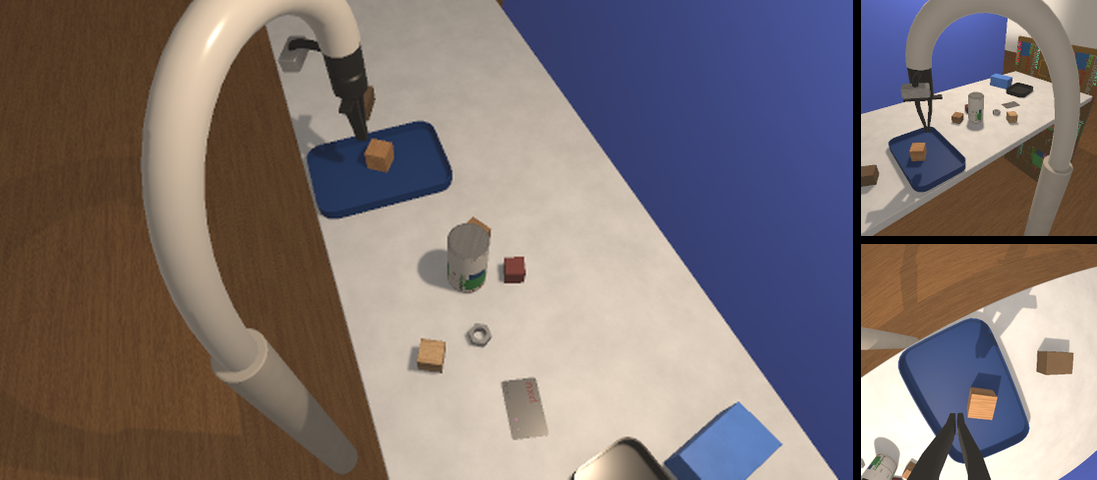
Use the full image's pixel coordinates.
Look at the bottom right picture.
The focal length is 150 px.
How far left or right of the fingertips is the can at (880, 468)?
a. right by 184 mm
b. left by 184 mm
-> b
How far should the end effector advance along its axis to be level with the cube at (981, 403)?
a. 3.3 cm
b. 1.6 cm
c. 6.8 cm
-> c
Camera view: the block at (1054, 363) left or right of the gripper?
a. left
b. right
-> b
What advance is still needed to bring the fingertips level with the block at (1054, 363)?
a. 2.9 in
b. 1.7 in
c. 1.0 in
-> a
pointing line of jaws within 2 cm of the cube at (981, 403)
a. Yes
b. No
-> b
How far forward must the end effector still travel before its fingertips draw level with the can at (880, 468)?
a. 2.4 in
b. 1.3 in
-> a
